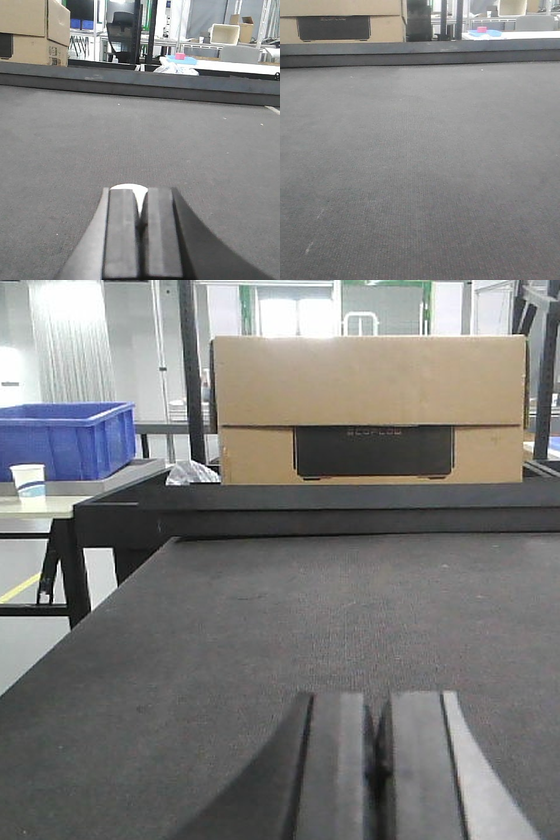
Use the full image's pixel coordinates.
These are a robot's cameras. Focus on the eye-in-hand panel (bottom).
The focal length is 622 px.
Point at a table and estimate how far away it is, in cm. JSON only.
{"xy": [543, 634], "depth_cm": 57.5}
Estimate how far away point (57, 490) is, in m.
1.218
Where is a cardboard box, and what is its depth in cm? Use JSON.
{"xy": [370, 406], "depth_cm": 104.9}
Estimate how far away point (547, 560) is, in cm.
81.3
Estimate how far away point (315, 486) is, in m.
0.889
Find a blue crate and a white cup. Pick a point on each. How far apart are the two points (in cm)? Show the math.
Blue crate: pixel (57, 438), depth ≈ 119.5 cm
White cup: pixel (28, 479), depth ≈ 118.5 cm
Gap across the image ≈ 9.5 cm
Depth gap = 119.5 − 118.5 = 1.0 cm
Distance = √(gap across the image² + depth gap²) = √(9.5² + 1.0²) = 9.6 cm
